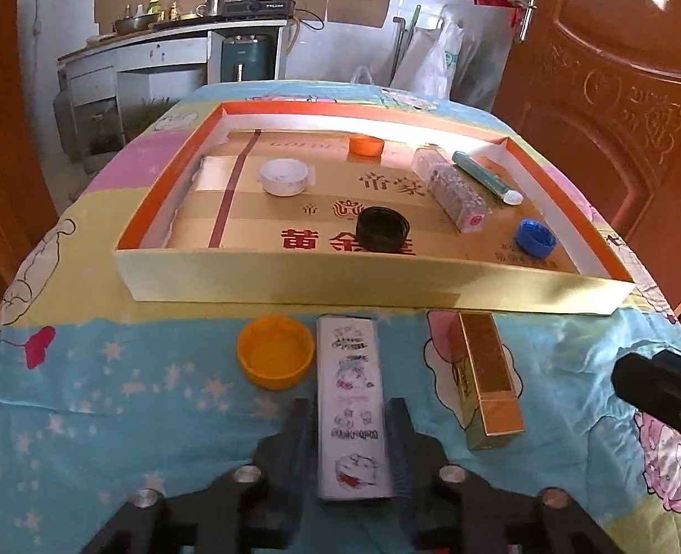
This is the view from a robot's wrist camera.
In this picture, how far from the camera is the black cap at [383, 229]? Tell me briefly.
=> Roughly 19.3 centimetres from the viewpoint.
Estimate depth: the white lid at [284, 178]. Answer in a sentence.
=> The depth is 21.1 centimetres.
Using depth, how far is the white cartoon-printed box at [352, 399] from the teal tube at [484, 184]? Tell me briefly.
=> Approximately 22.7 centimetres.
By how much does the camera's distance to the cardboard tray at [371, 290] exceed its distance to the yellow-orange cap at [275, 351]? Tell me briefly.
=> Estimated 2.3 centimetres.
Depth reading at the spot at [116, 493]? Answer in a sentence.
=> It's roughly 8.5 centimetres from the lens.
Guess how far the spot at [348, 155] is from the lens. Answer in a sentence.
=> The spot at [348, 155] sits about 27.6 centimetres away.
